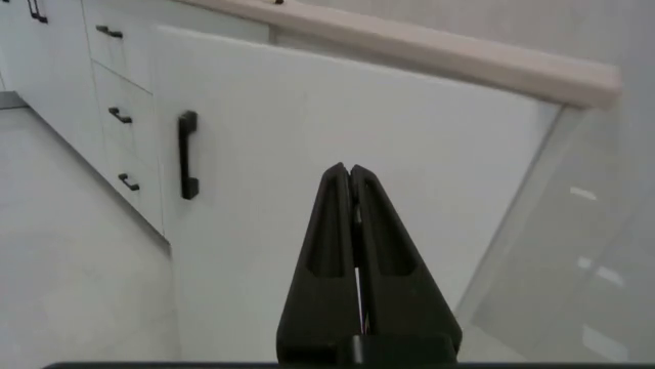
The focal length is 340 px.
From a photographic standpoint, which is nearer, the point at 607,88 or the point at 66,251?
the point at 607,88

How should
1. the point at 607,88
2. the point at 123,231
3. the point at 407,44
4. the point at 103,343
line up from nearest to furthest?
the point at 607,88, the point at 407,44, the point at 103,343, the point at 123,231

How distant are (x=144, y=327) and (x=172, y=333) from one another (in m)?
0.074

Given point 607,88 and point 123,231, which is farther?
point 123,231

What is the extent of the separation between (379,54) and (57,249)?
3.858ft

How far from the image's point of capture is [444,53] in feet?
1.092

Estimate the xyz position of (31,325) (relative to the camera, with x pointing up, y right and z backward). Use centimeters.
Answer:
(-35.0, -74.1, -83.5)

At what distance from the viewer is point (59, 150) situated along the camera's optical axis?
1.561 meters

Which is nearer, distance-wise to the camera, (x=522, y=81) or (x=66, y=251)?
(x=522, y=81)

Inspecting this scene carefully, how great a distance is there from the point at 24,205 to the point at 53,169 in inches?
10.07

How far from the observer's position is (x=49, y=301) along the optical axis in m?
0.893

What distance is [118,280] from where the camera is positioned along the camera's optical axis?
0.958 m

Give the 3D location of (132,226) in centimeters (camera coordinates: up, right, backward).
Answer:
(-14.0, -66.9, -114.8)

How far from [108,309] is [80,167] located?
2.798 ft

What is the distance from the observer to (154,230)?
3.718 feet

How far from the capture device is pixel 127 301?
90.1 cm

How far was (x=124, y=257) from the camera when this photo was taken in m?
1.028

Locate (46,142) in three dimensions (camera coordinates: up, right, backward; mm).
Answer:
(205, -1359, -1610)

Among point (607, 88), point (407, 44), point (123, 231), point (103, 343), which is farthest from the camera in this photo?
point (123, 231)

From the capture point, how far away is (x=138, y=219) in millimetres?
1175

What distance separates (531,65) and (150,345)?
3.056ft

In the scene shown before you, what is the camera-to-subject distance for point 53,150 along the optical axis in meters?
1.559

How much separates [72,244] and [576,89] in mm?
1319
